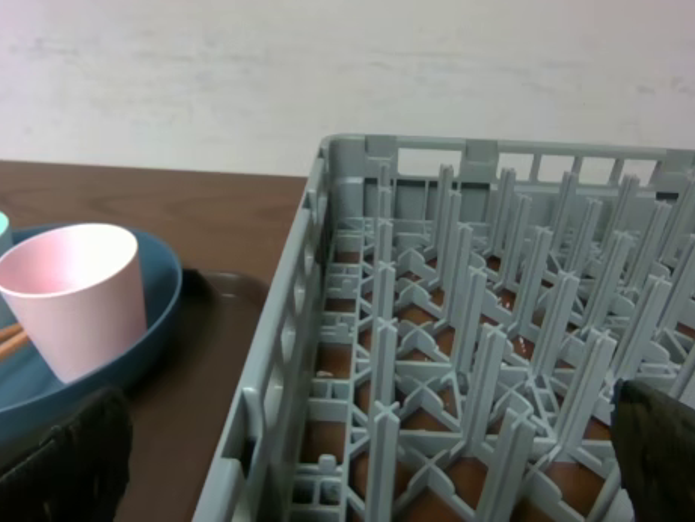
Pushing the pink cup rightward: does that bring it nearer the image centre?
Yes.
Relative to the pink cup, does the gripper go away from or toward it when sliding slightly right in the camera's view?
Away from.
